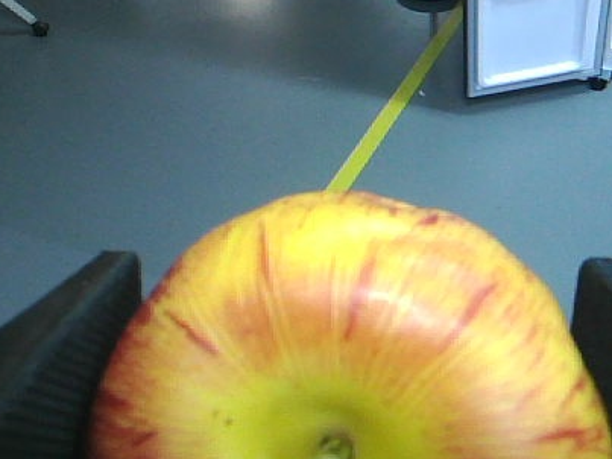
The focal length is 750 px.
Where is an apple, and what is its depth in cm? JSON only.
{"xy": [353, 351], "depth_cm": 9.0}
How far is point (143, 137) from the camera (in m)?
2.141
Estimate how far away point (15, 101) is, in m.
2.353
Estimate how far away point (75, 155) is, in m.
2.102
